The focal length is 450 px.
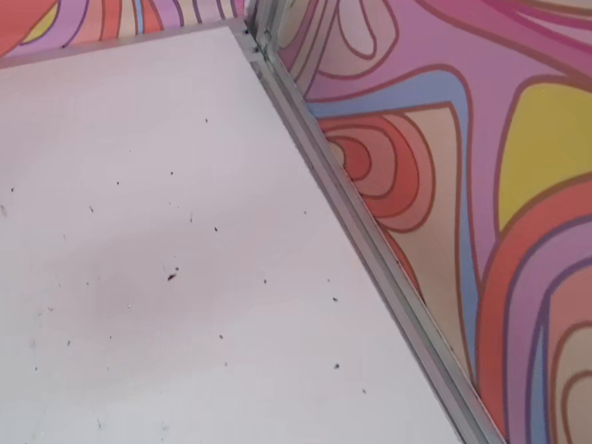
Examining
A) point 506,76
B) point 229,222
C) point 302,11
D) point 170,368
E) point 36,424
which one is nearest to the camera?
point 36,424

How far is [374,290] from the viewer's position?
0.394 meters

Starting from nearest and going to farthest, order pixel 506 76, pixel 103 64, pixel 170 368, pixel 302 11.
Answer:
pixel 170 368 < pixel 506 76 < pixel 103 64 < pixel 302 11

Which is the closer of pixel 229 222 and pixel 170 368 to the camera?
pixel 170 368

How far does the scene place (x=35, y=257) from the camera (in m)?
0.315

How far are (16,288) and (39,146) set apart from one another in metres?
0.135

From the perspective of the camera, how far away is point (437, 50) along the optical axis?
1.283 ft

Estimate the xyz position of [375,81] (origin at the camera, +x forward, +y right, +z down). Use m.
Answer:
(0.455, 0.062, -0.117)

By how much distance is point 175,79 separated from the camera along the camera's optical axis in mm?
456

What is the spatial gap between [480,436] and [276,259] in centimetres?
19.6

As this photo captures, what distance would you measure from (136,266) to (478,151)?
0.264 m

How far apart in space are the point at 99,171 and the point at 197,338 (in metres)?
0.168

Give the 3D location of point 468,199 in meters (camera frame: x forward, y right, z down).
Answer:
(0.395, 0.121, -0.014)

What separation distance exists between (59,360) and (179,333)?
0.090 m

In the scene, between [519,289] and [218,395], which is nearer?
[218,395]

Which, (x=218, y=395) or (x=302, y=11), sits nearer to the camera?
(x=218, y=395)

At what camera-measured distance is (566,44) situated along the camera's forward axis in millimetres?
316

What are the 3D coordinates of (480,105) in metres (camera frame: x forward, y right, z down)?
(0.369, 0.118, -0.073)

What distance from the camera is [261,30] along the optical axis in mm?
555

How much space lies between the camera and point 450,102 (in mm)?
390

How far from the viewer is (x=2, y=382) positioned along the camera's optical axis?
0.262 metres

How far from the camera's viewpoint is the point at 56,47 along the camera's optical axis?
0.456m

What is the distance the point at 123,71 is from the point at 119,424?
0.327 meters
